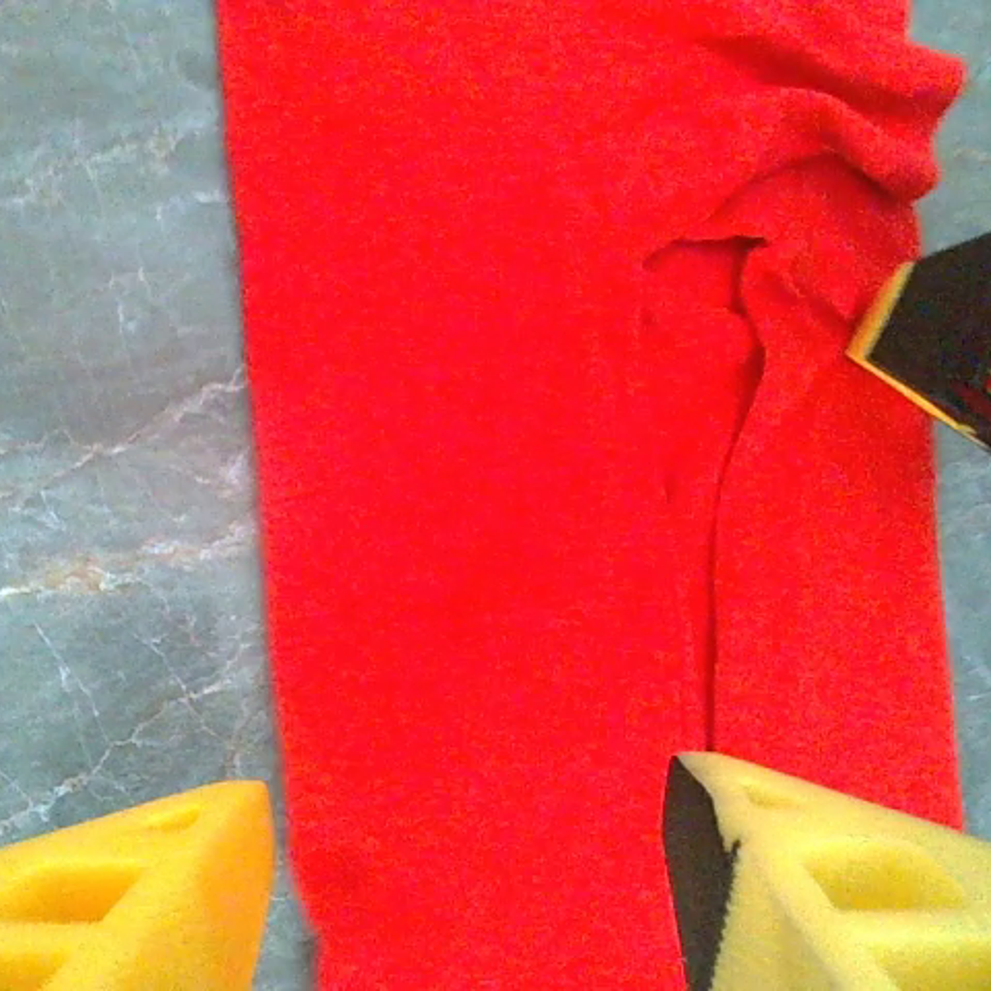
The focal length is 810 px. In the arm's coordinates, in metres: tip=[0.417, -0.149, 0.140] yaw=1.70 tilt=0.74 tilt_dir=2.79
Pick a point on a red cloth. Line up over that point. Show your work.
Red cloth: at (597, 510)
Where the gripper would land: (286, 722)
Offset right in the image ≈ 0.089 m
Offset up in the image ≈ 0.058 m
Image right, in the arm's axes = (cos(yaw), sin(yaw)) = (cos(1.70), sin(1.70)) = (-0.129, 0.992)
Image up, in the arm's axes = (-sin(yaw), cos(yaw)) = (-0.992, -0.129)
Move = offset right × image right + offset up × image up = 0.089 × (-0.129, 0.992) + 0.058 × (-0.992, -0.129) = (-0.069, 0.081) m
Target = tip + move = (0.417, -0.149) + (-0.069, 0.081) = (0.348, -0.068) m
Length of the move = √((-0.069)² + 0.081²) = 0.106 m
Already lined up (within 0.02 m)? 0.106 ≥ 0.02, so no
